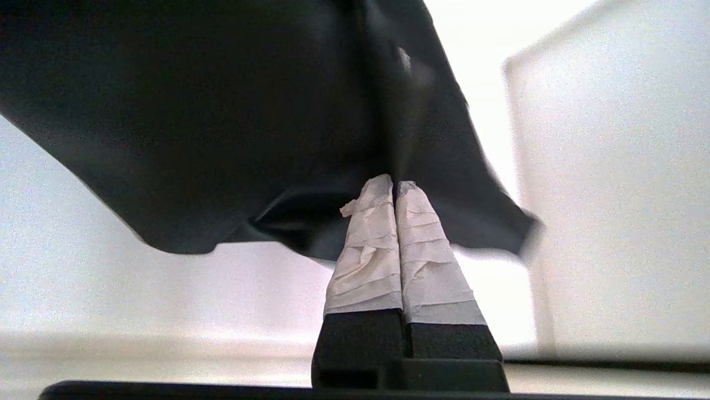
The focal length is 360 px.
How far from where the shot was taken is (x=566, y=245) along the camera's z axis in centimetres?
51.4

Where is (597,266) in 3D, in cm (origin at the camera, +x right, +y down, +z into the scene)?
(32.0, 8.4, 47.3)

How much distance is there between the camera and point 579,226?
0.506 metres

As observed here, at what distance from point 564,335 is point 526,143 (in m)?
0.314

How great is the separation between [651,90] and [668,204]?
16.4 centimetres

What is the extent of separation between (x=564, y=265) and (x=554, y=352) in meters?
0.119

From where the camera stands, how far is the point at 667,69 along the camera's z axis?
1.554ft

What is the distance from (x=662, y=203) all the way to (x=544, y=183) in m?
0.157

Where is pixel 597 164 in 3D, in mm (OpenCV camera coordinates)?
(346, -57, 511)

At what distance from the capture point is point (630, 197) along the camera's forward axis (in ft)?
1.526

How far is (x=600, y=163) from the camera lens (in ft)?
1.668

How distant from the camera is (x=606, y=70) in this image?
54.2 cm

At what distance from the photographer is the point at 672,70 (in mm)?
469

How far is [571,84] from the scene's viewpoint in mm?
583

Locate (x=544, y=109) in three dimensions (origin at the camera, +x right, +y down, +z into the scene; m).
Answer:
(0.321, -0.160, 0.608)

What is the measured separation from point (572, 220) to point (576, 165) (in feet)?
0.281

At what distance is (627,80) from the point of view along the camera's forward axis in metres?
0.512

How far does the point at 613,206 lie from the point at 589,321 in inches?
6.16
